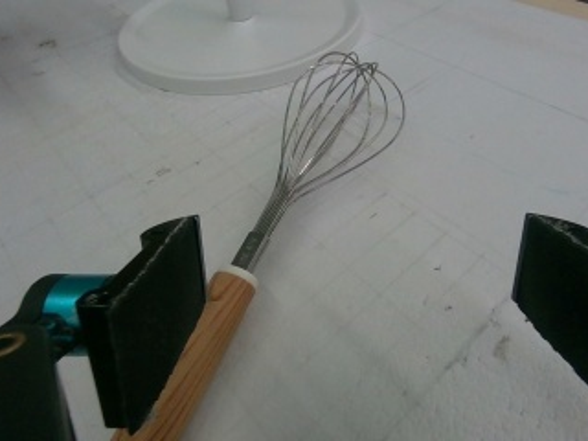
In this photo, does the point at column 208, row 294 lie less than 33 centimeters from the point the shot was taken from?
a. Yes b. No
a.
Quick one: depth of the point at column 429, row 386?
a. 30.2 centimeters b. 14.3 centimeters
b.
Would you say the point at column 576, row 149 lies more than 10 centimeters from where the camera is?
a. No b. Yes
b.
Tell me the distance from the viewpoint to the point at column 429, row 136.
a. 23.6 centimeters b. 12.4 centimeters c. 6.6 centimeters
a.
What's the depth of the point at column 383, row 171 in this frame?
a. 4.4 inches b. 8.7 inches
b.
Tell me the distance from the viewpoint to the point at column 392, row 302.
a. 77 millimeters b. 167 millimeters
b.
